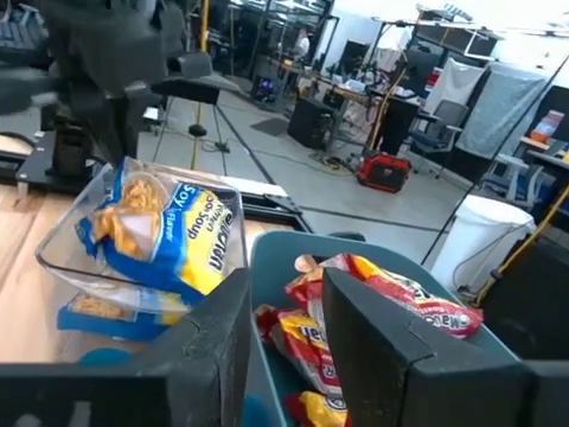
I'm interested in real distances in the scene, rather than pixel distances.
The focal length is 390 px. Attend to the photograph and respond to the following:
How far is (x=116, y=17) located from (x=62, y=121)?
0.314 metres

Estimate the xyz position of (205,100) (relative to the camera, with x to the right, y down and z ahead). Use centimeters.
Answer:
(-20.8, -29.7, 99.2)

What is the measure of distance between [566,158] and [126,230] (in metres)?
2.702

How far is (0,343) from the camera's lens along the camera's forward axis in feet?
0.951

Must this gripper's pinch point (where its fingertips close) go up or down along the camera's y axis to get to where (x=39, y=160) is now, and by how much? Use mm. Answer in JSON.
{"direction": "up", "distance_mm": 96}

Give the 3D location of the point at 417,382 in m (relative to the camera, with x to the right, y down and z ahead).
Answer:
(0.020, 0.026, 0.059)

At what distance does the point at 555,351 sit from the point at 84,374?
91.01 inches

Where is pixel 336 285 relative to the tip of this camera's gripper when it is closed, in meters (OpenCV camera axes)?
(0.010, -0.002, -0.016)

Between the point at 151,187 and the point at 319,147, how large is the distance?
4.161 meters

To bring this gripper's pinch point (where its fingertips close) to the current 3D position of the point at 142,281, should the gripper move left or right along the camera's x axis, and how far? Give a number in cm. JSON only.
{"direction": "left", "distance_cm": 10.8}

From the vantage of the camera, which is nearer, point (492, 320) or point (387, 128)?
point (492, 320)

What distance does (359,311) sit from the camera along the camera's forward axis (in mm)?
79

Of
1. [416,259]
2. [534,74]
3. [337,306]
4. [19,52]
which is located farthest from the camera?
[534,74]

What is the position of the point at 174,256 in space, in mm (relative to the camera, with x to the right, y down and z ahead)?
(-81, 32, 277)

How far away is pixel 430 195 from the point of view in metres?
4.399

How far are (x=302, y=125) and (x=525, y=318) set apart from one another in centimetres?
307.0

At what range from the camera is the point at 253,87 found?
16.447ft

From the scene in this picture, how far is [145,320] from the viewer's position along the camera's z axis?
0.316 m

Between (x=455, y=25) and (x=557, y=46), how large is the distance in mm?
1118

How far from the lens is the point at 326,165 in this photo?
4125 mm

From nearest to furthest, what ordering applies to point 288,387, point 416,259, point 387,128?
point 288,387 → point 416,259 → point 387,128

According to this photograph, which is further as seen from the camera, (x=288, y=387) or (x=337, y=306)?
(x=288, y=387)

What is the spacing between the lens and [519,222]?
90.89 inches

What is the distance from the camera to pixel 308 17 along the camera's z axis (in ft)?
15.658

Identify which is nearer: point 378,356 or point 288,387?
point 378,356

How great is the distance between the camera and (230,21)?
4.688 meters

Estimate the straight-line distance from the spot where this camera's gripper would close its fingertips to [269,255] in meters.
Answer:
0.253
